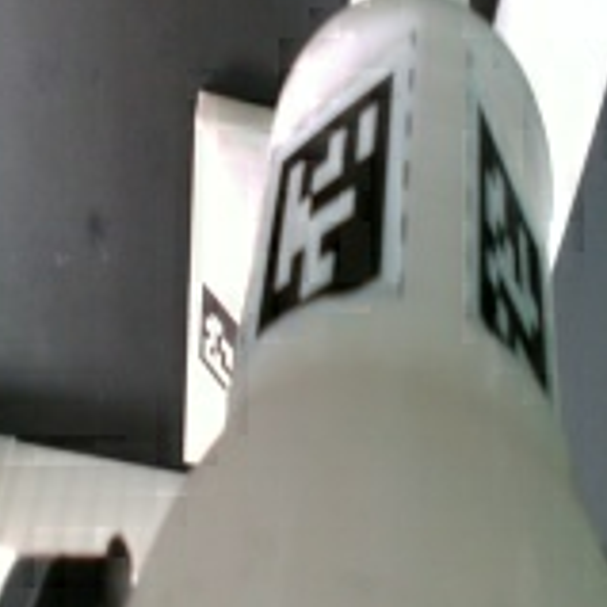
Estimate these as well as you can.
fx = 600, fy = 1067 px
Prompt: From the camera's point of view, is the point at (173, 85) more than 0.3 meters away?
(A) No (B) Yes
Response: (A) No

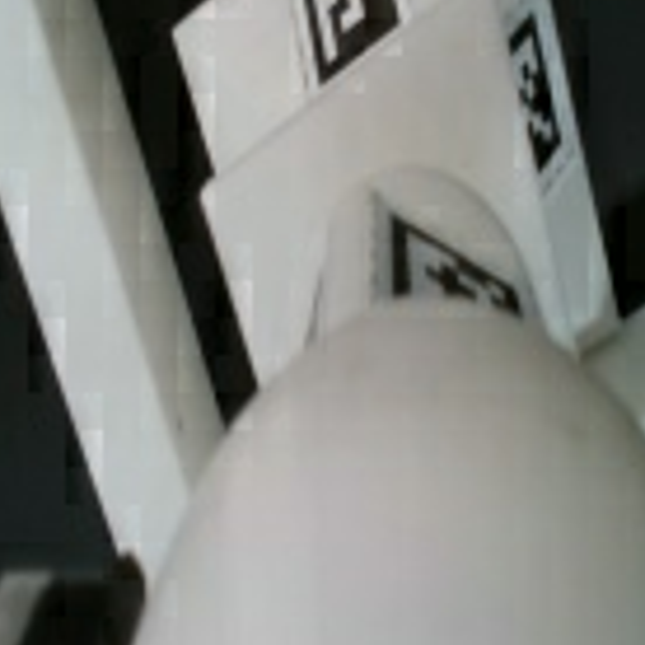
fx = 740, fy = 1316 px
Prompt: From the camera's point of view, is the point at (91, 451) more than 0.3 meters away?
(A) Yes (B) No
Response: (B) No

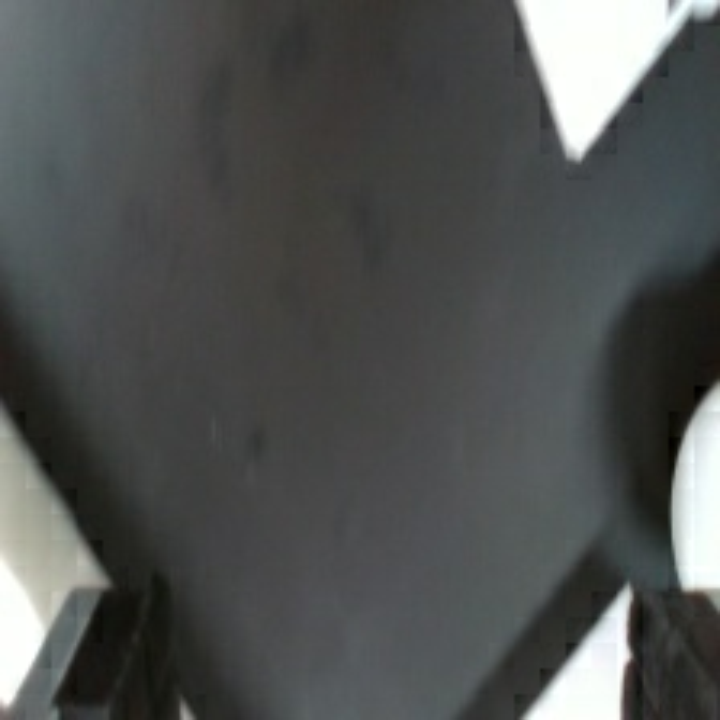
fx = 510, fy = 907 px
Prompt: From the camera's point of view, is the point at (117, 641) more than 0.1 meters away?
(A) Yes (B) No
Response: (B) No

